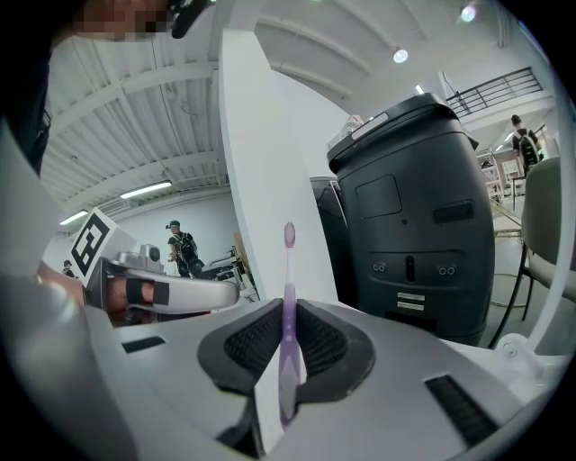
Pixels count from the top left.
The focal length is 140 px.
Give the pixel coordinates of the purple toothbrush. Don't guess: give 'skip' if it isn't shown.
(288, 325)

